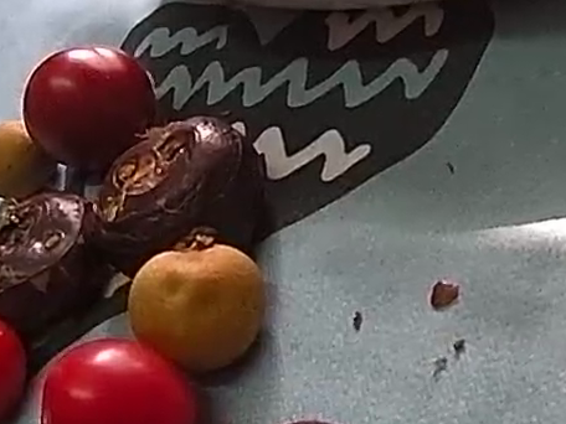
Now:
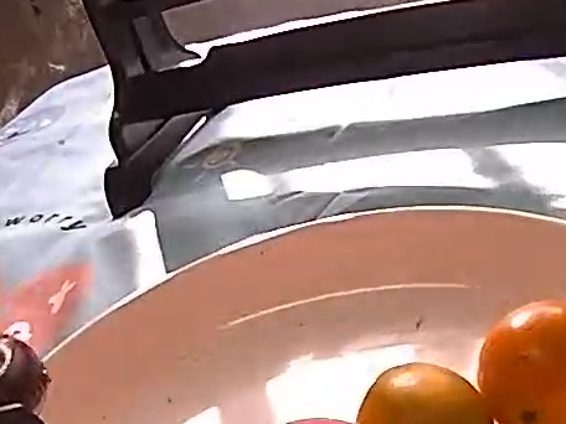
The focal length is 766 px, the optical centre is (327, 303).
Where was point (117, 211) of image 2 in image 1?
out of view
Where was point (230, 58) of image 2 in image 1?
out of view
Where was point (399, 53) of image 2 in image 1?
out of view
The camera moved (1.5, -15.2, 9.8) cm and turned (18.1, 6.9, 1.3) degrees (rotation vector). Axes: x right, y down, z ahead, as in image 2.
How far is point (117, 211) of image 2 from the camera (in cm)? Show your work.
Match in image 1: out of view, so can't triangulate
Depth ≈ 44.4 cm
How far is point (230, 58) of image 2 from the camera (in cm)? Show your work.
Match in image 1: out of view, so can't triangulate
Depth ≈ 44.6 cm
